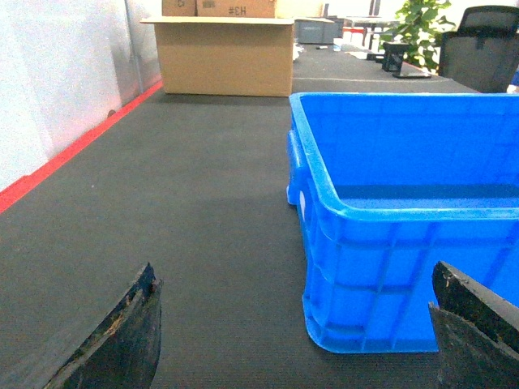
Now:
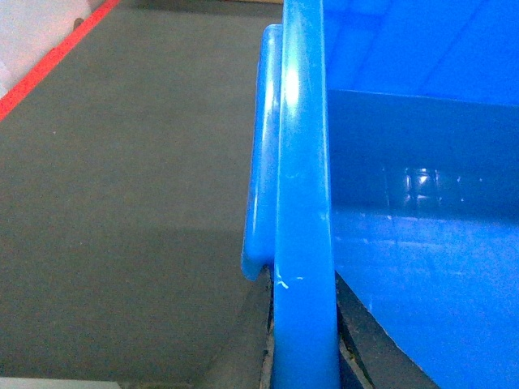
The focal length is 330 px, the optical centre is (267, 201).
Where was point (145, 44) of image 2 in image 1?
[171, 124]
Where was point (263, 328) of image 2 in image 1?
on the gripper
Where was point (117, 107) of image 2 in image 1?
[149, 167]
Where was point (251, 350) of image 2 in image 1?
on the gripper
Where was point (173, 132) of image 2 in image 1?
[202, 183]
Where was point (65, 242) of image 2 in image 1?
[105, 267]
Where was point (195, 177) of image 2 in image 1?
[226, 215]
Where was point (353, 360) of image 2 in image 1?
on the gripper
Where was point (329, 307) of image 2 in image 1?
moved
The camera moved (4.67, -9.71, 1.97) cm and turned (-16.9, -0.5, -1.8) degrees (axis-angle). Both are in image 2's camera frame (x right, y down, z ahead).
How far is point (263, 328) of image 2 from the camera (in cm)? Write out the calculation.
Match in image 1: it moves with the camera, so can't triangulate
Estimated depth: about 7.4 cm
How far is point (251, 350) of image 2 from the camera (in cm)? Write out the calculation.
Match in image 1: it moves with the camera, so can't triangulate
Estimated depth: about 6.9 cm
